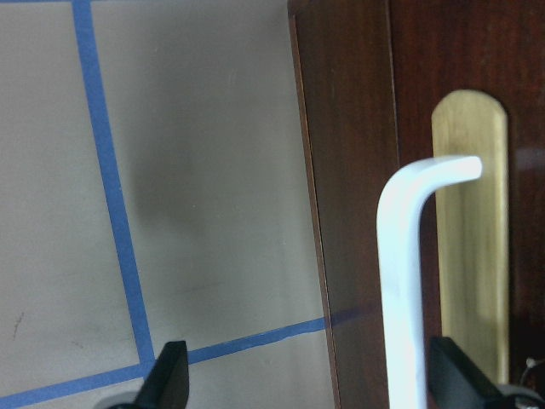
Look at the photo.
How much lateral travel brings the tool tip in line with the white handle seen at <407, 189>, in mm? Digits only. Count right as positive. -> 28
